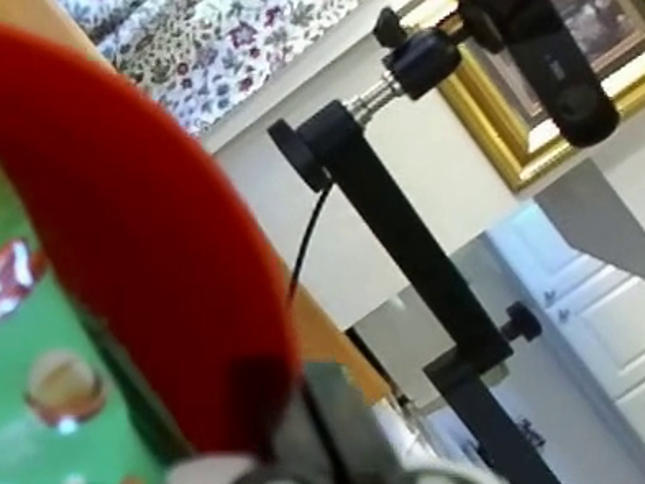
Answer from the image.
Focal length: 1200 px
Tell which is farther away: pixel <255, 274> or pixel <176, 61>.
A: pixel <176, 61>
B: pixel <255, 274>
A
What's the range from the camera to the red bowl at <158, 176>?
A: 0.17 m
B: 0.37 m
A
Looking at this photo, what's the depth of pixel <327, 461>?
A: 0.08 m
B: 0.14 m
B
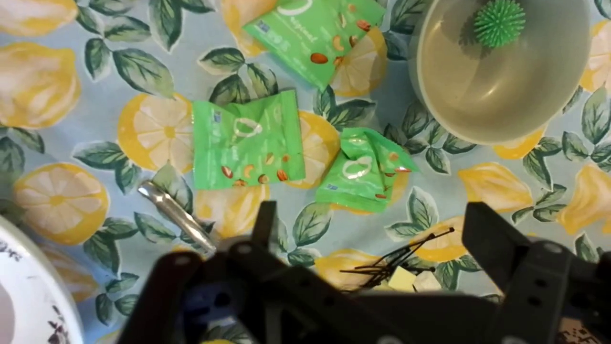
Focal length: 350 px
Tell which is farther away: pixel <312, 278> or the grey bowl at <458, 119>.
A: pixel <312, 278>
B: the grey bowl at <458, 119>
B
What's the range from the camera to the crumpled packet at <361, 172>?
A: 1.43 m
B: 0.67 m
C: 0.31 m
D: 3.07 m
C
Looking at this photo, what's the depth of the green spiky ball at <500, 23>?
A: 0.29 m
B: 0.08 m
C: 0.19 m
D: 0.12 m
A
